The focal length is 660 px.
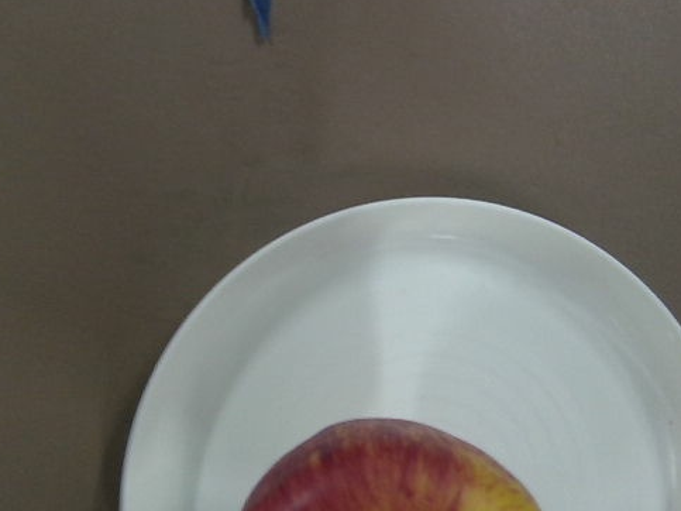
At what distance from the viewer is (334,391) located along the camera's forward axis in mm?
211

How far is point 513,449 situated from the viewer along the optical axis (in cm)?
21.4

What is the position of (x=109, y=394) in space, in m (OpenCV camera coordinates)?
(-0.074, 0.045, 0.211)

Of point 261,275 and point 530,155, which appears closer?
point 261,275

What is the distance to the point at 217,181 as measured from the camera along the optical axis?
0.215 m

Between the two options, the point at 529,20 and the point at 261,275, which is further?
the point at 529,20

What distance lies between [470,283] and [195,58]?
0.382 feet

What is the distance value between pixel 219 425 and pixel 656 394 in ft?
0.458

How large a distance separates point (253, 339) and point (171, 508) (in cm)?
5.7

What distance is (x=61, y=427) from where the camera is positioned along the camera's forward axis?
0.689 feet

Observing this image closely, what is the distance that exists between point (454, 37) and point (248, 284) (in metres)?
0.108

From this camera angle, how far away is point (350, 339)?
212 mm

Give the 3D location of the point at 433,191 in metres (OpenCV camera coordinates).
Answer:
(0.031, -0.021, 0.219)

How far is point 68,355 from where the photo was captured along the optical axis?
8.29 inches

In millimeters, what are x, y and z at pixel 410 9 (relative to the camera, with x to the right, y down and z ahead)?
(24, -83, 220)

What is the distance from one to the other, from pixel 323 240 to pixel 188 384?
59mm

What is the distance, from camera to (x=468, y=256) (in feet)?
0.694

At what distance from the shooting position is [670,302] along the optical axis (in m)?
0.222

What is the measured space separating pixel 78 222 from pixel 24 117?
0.038 meters

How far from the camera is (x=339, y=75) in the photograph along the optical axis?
0.715 ft
